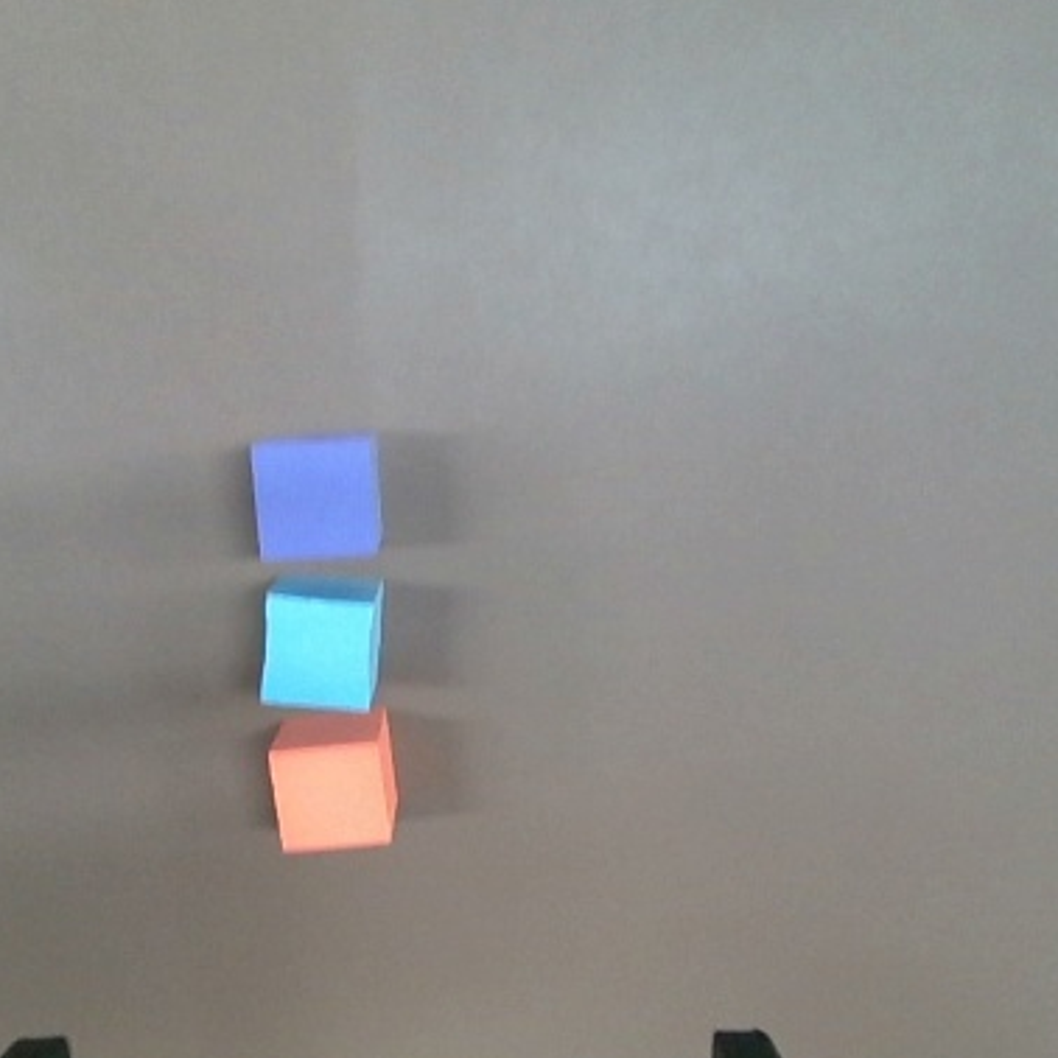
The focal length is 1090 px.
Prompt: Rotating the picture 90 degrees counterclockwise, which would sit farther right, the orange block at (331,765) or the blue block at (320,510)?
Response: The orange block.

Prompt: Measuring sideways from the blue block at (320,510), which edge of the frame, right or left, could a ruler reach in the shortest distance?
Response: Left.

